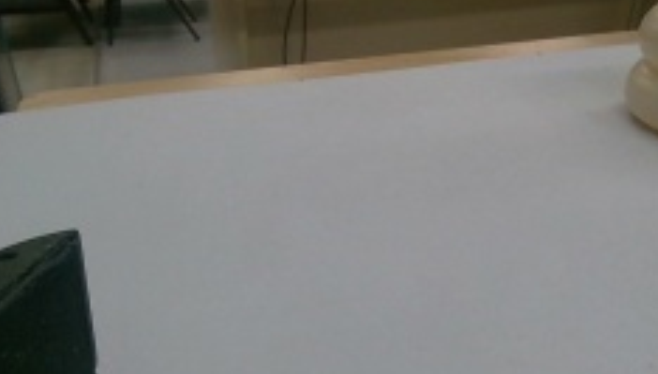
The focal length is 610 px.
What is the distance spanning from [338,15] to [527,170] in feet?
4.635

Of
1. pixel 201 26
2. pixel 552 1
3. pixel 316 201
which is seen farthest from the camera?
pixel 201 26

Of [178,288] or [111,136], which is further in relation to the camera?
[111,136]

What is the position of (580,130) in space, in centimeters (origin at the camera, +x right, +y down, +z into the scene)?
(15.0, -3.3, 36.9)

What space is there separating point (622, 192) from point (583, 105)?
0.395 feet

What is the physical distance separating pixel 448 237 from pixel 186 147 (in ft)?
0.536

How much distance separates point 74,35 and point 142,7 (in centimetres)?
51.9

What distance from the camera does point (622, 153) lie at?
1.115 feet

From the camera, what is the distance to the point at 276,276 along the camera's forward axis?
0.783 ft

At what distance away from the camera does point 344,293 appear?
9.01 inches

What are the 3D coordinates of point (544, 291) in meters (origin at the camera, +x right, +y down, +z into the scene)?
(0.082, 0.040, 0.231)

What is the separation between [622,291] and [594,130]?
162 millimetres

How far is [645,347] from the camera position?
0.667 ft

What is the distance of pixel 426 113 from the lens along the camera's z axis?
39.4cm

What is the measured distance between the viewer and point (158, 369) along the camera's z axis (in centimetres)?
19.4

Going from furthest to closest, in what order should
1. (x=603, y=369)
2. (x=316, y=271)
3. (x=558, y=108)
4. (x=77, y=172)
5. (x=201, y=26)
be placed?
(x=201, y=26) > (x=558, y=108) > (x=77, y=172) > (x=316, y=271) > (x=603, y=369)

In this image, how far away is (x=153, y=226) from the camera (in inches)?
10.76

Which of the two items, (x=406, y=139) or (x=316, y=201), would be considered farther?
(x=406, y=139)

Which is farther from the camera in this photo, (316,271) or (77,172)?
(77,172)

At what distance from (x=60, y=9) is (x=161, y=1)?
2.265ft

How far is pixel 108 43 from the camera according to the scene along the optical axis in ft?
10.920

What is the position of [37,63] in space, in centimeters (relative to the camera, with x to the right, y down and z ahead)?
(-143.1, -60.3, 304.8)

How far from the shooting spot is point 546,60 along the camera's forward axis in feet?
1.614
